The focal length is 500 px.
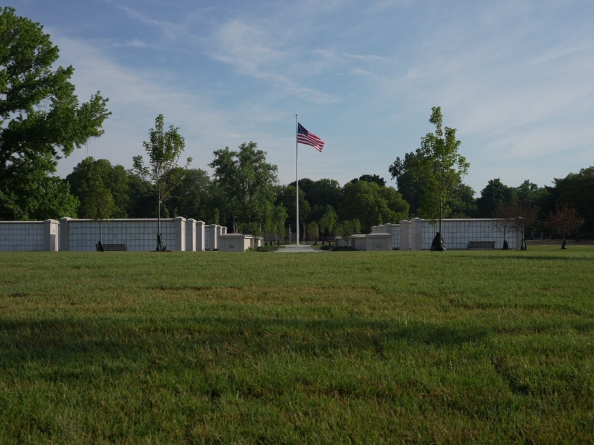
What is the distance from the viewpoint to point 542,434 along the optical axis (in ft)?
7.83

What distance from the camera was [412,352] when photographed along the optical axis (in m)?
3.72

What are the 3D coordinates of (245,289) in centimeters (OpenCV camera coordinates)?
(-78, 100, 753)

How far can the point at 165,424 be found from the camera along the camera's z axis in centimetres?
249

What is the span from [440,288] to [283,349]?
4.33 meters

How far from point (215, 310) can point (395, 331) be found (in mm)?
2091

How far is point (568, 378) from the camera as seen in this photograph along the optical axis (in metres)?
3.15

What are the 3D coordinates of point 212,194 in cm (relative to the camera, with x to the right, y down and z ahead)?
(-1102, -360, 6544)

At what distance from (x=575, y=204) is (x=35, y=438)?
6932 centimetres

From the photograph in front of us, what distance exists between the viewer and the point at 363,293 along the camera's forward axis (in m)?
7.03

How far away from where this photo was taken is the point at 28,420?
101 inches

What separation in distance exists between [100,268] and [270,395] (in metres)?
10.0

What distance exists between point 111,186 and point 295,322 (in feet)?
232

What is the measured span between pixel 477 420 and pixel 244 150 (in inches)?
2211

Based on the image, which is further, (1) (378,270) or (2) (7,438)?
(1) (378,270)

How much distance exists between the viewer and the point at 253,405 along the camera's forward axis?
273 centimetres

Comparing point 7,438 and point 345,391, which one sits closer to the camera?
point 7,438

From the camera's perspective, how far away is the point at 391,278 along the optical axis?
8930 mm

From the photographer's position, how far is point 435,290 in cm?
718

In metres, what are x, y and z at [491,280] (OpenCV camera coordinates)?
(3.26, 0.98, 8.50)

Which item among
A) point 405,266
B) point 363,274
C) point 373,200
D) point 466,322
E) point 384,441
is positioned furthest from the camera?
point 373,200

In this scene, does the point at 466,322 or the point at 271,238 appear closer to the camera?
the point at 466,322

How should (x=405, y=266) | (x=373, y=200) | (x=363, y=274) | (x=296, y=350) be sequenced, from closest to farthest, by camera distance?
1. (x=296, y=350)
2. (x=363, y=274)
3. (x=405, y=266)
4. (x=373, y=200)
